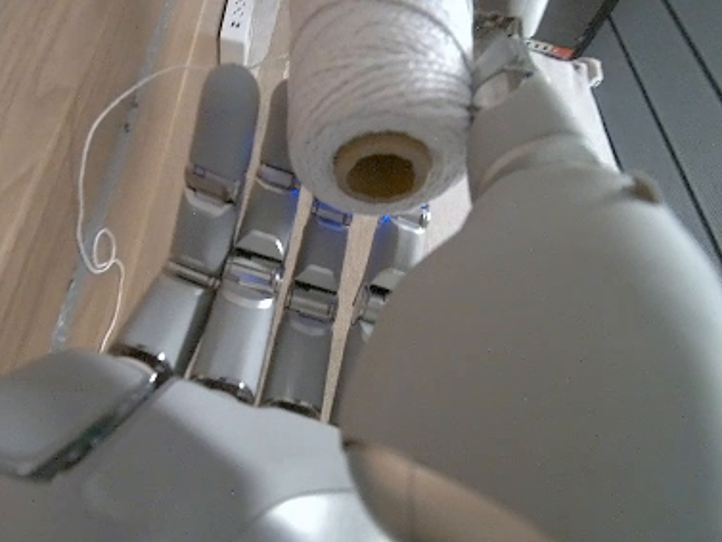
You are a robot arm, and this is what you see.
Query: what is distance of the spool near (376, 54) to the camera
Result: Around 98 mm.
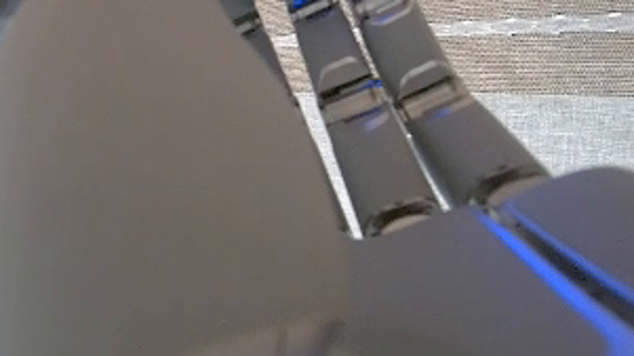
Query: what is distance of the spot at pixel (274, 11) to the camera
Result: Around 459 mm.
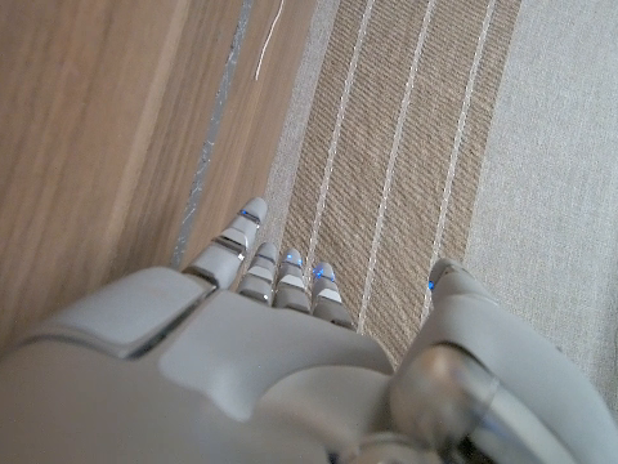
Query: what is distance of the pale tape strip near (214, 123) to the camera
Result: Around 239 mm.
